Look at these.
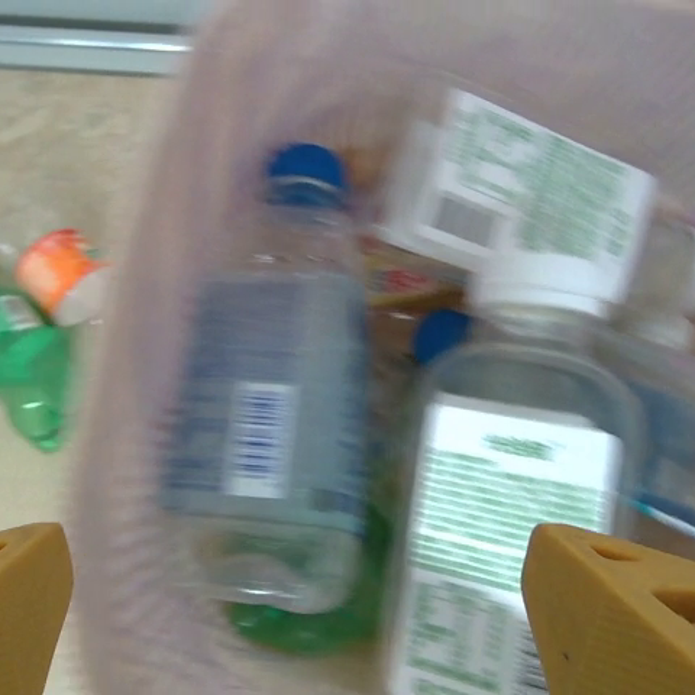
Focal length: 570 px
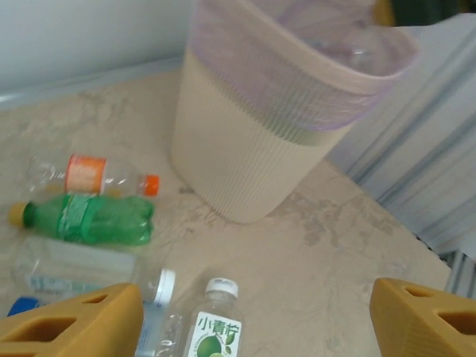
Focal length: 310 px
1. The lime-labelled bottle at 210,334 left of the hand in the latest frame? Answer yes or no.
yes
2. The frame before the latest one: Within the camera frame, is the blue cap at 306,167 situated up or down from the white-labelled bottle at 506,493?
up
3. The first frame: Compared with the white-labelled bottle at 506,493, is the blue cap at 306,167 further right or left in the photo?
left
